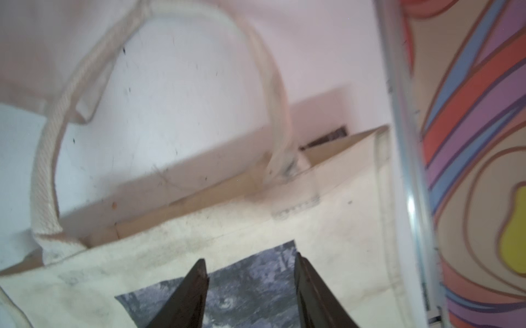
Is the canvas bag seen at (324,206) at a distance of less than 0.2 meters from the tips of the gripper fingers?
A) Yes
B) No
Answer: A
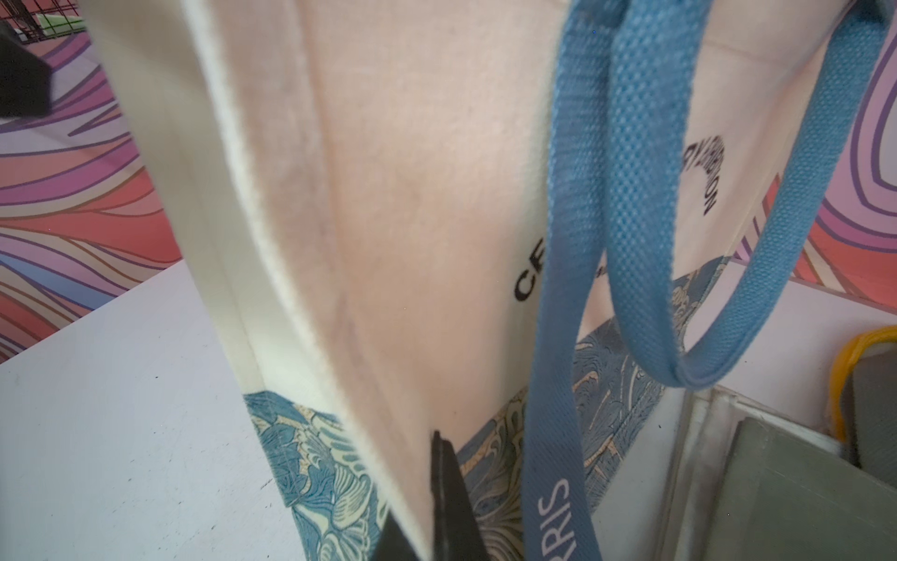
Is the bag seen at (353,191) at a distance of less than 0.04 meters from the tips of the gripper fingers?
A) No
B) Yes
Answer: A
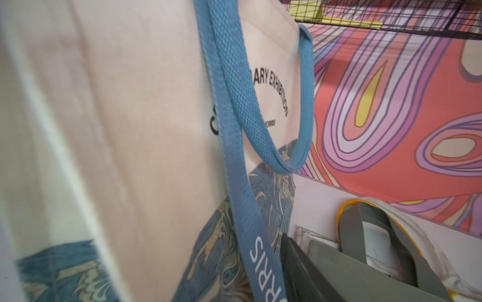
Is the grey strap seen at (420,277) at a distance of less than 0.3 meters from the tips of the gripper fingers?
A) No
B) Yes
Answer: A
